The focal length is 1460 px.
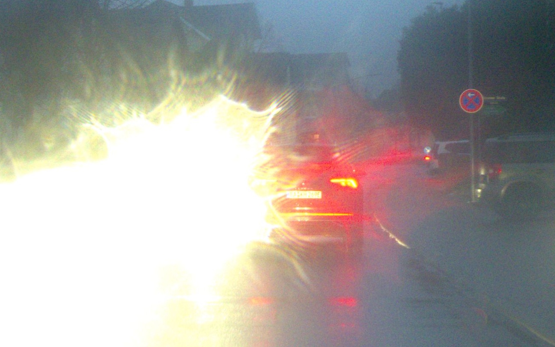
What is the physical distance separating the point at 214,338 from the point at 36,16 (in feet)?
118

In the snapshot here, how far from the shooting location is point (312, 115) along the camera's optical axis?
20810mm

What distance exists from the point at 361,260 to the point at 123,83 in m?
28.1

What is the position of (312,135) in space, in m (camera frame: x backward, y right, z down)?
(-20.95, 0.51, -0.54)

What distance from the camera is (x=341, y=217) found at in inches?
827

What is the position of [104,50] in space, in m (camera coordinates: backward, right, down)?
(-47.49, -5.59, -3.95)

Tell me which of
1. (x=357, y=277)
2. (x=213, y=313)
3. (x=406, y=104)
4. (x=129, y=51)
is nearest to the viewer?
(x=213, y=313)

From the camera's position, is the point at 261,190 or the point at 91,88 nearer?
the point at 261,190

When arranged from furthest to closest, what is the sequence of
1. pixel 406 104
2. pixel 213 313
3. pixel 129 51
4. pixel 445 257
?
pixel 129 51 → pixel 406 104 → pixel 445 257 → pixel 213 313

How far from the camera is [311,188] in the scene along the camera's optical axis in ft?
69.1

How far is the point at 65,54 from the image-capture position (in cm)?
4834

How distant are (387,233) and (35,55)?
29014mm

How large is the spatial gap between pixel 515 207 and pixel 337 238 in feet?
23.8

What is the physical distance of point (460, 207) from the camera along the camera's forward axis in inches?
1452

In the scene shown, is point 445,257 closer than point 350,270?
Yes

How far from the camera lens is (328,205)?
828 inches

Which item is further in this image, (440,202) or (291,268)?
(440,202)

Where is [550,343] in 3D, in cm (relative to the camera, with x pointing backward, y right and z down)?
(-1156, 217, 134)

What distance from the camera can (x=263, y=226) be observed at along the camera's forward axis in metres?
21.0

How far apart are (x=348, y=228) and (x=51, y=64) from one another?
86.1ft

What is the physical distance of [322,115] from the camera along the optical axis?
21.0 metres

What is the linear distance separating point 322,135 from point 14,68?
85.9ft

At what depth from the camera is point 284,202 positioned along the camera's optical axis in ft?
69.0
